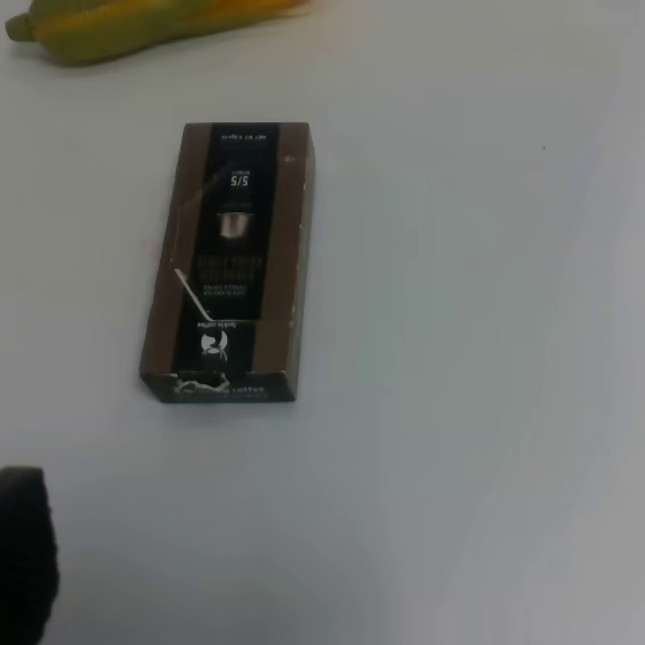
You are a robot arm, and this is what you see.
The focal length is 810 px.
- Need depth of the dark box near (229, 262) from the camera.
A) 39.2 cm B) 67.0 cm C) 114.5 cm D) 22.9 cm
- A
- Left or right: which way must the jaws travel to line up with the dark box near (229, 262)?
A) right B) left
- B
